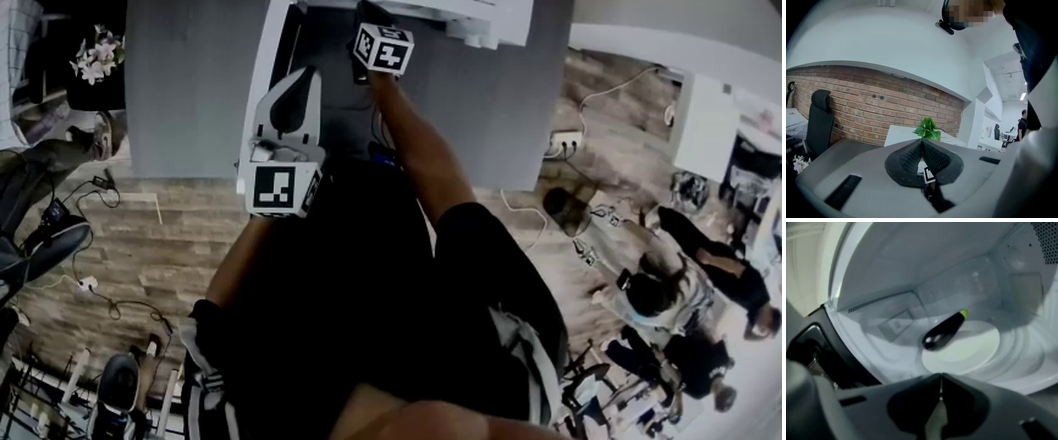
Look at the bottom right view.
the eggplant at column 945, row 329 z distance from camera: 171 mm
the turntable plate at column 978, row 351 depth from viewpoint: 112 mm
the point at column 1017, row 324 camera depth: 100 mm
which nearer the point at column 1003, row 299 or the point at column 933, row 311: the point at column 1003, row 299
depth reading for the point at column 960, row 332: 174 mm
